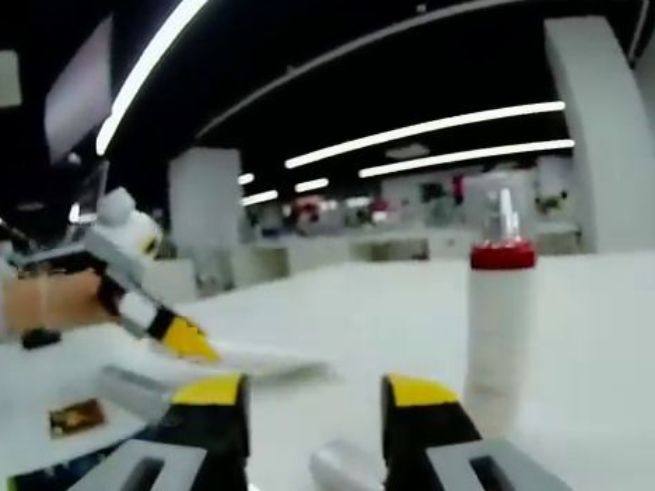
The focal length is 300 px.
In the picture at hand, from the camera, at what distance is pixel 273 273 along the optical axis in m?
3.57

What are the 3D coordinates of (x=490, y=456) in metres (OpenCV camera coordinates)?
(0.044, 0.056, 0.055)

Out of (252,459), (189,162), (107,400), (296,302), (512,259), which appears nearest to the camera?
(512,259)

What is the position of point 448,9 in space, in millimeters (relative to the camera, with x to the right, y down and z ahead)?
(1022, -1960, 1725)

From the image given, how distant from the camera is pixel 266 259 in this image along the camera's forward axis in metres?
3.57

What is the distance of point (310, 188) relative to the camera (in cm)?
493.3

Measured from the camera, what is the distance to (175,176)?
419.0 centimetres

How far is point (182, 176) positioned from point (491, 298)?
4820mm

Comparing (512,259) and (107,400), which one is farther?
(107,400)

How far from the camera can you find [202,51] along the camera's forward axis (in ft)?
8.00

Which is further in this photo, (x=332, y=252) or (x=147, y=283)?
(x=332, y=252)

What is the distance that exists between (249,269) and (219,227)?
1.16 m

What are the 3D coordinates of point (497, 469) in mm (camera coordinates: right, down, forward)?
(44, 57, 50)

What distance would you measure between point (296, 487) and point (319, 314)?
40.0cm

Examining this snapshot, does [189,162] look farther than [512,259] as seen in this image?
Yes

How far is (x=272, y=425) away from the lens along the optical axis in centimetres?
21.0

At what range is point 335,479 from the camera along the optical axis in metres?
0.12

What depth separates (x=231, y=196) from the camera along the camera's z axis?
4463 millimetres

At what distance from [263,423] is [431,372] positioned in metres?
0.17

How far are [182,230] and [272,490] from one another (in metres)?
4.56

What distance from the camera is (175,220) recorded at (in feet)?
13.56

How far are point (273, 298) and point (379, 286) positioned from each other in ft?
0.85

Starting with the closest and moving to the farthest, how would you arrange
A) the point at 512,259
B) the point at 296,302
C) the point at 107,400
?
the point at 512,259, the point at 107,400, the point at 296,302
